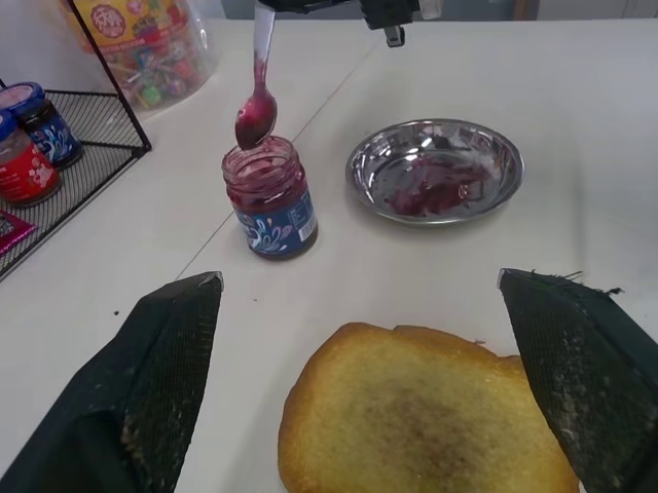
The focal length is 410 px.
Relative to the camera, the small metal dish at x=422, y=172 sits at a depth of 14.1 inches.
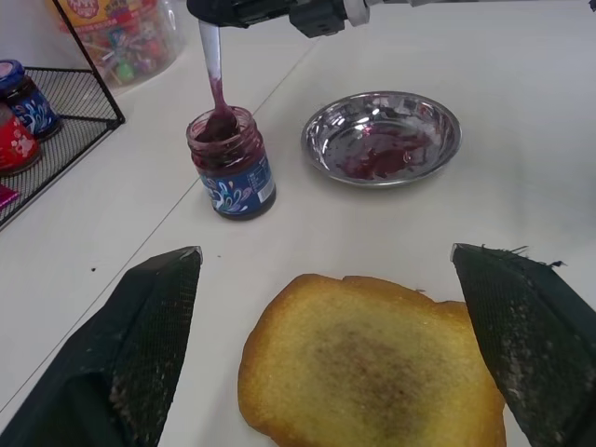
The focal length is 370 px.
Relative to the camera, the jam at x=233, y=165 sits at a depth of 10.8 inches.
